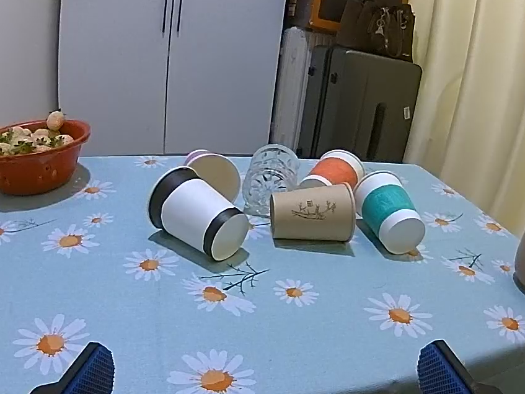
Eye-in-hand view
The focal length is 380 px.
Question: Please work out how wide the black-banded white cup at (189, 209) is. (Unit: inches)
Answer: 2.4

